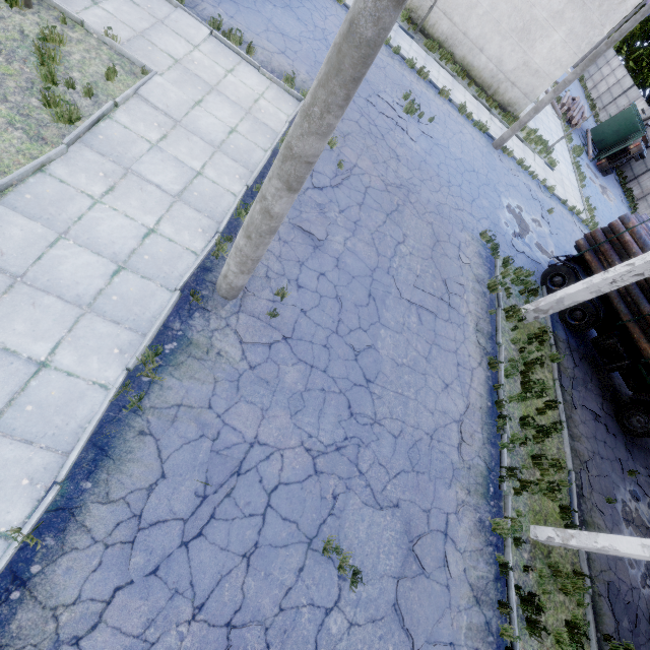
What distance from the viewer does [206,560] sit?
4844 millimetres

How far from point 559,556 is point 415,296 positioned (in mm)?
7705

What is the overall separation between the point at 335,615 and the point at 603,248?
553 inches

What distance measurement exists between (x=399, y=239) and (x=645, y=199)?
32.7 meters

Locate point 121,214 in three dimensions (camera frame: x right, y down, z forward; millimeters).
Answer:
(-3874, -2097, 6184)

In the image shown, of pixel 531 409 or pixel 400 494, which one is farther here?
pixel 531 409

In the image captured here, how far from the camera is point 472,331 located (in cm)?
1027

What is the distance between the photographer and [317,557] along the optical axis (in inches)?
221

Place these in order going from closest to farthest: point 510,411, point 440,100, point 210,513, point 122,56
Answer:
point 210,513, point 122,56, point 510,411, point 440,100

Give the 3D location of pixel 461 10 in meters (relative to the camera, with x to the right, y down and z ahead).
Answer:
(7.36, -16.94, 17.52)

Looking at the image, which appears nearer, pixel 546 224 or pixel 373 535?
pixel 373 535

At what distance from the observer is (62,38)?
6820mm

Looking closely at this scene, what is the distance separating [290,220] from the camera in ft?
27.1

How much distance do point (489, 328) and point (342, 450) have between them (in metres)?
6.88

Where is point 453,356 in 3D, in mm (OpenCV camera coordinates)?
(3694, 920, 9344)

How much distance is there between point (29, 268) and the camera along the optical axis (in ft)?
16.9

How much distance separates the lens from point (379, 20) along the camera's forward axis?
260 cm

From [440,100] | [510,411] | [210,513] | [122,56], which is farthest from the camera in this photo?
[440,100]

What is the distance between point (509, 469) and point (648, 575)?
6710 millimetres

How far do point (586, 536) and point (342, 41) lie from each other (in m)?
10.2

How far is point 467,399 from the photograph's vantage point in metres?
8.96

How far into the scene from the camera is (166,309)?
5.79 metres

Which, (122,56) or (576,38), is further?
(576,38)
